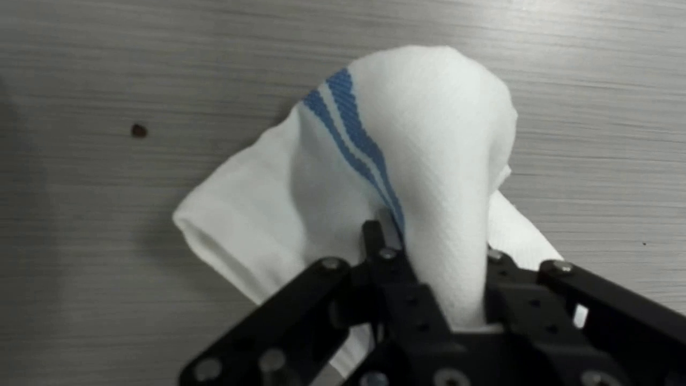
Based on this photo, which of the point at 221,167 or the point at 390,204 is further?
the point at 221,167

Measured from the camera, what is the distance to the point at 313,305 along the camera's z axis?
0.101 metres

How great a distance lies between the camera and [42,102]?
149 millimetres

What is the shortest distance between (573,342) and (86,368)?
19.0 centimetres

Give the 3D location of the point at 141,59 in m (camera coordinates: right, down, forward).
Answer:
(-0.078, -0.052, 0.152)

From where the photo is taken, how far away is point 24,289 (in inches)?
6.38

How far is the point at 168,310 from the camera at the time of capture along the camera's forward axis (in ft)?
0.568

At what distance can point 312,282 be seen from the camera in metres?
0.111

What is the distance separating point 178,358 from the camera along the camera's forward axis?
0.178 meters

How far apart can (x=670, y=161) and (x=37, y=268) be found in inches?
11.65

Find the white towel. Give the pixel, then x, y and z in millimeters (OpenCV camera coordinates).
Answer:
[445,134], at (32, -19, 123)

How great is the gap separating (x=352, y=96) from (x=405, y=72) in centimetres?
2.0

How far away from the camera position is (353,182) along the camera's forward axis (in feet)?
0.501

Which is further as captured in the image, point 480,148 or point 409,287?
point 480,148

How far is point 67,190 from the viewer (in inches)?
6.18

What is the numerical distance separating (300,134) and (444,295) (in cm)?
8.2

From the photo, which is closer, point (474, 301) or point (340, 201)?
point (474, 301)

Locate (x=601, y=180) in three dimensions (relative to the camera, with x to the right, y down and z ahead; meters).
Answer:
(0.128, -0.007, 0.194)
